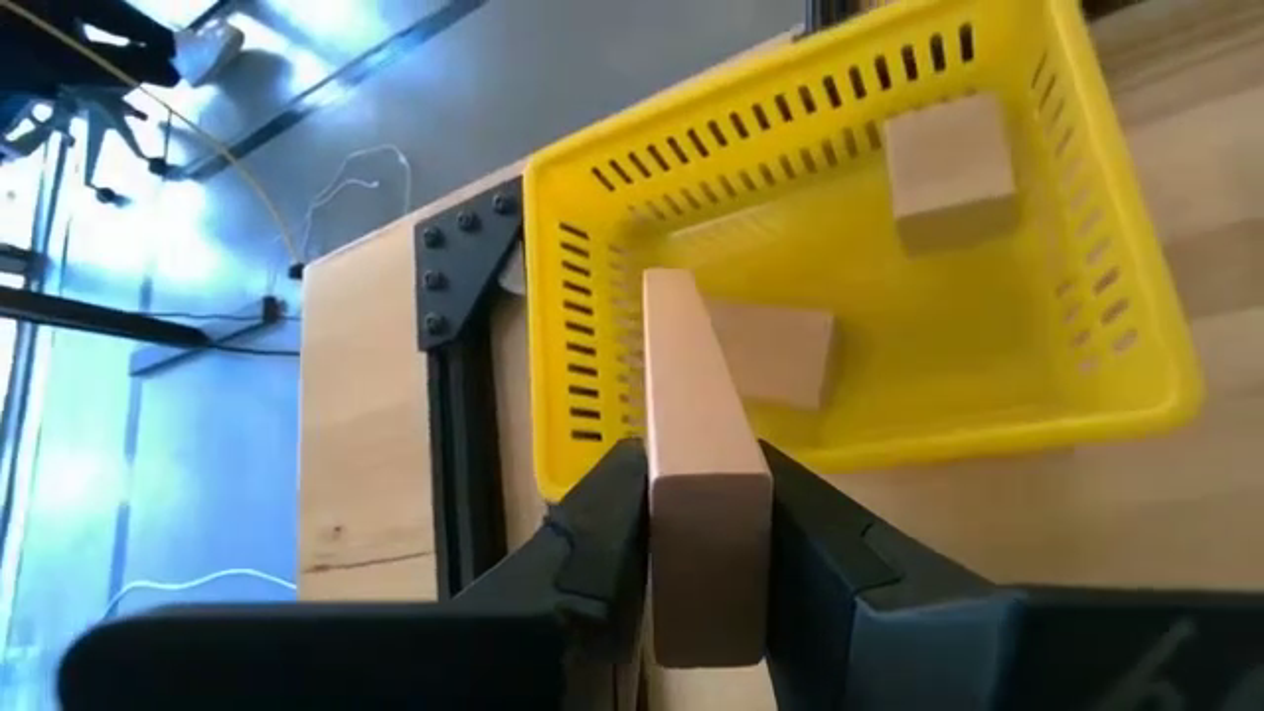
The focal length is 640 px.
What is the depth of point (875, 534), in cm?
7.2
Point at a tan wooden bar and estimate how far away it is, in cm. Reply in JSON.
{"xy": [680, 395], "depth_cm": 9.8}
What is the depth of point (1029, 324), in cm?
17.8
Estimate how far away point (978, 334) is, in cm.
18.4
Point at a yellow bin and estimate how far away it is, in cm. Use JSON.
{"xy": [1106, 297], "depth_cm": 14.2}
